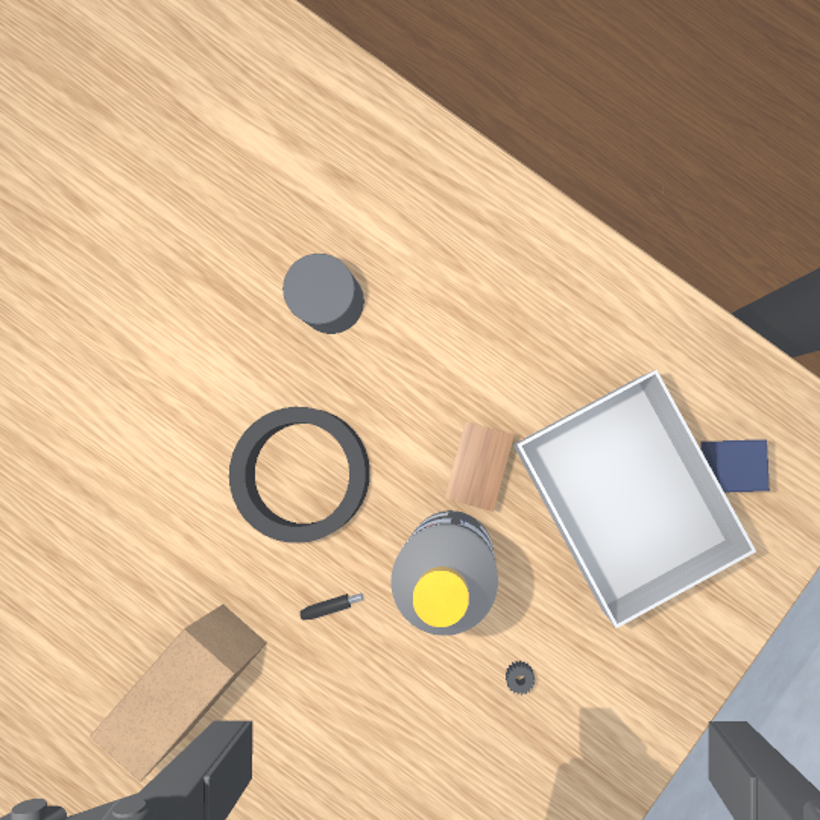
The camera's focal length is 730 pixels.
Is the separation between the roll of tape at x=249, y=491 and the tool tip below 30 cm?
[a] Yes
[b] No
[b]
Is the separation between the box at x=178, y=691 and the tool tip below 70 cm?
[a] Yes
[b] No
[a]
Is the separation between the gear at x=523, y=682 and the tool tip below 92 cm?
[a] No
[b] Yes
[b]
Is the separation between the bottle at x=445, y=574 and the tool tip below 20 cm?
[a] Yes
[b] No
[b]
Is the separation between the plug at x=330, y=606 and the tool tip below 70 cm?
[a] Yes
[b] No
[a]
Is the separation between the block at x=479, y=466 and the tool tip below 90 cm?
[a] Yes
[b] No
[a]
